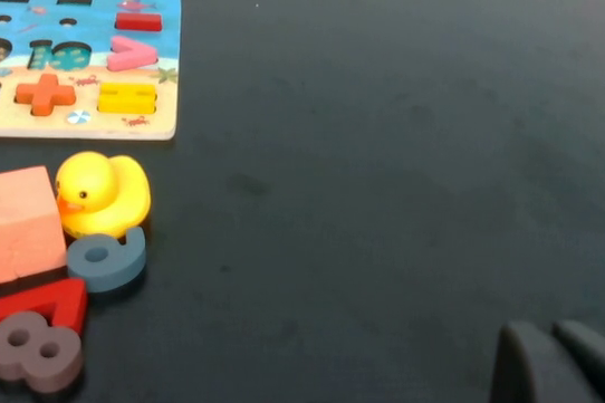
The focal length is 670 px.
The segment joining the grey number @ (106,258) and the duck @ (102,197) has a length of twenty-six millimetres.
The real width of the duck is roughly thirty-nine millimetres.
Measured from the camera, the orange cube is two hundred fifty-five millimetres away.
